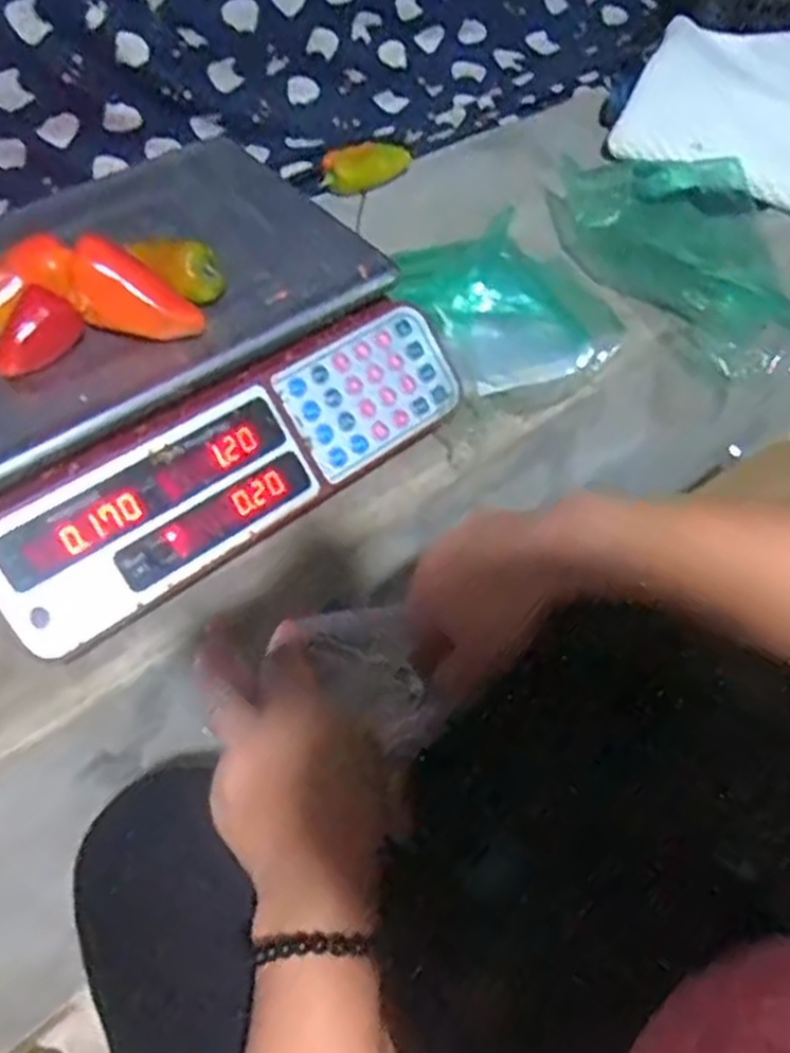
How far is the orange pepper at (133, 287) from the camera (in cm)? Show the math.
Edge pixels: (77, 239), (197, 336)
True span ≈ 9.7 cm
Span in the image = sqrt((197 - 77)^2 + (336 - 239)^2) = 154 px
Focal length ≈ 840 px
Distance from the camera = focal length * true span / span in the image = 840 * 9.7 / 154 = 52.9 cm
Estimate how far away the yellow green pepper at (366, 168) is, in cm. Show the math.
Edge pixels: (322, 177), (412, 157)
True span ≈ 9.3 cm
Span in the image = sqrt((412 - 322)^2 + (177 - 157)^2) = 92 px
Distance from the camera = focal length * true span / span in the image = 840 * 9.3 / 92 = 84.9 cm
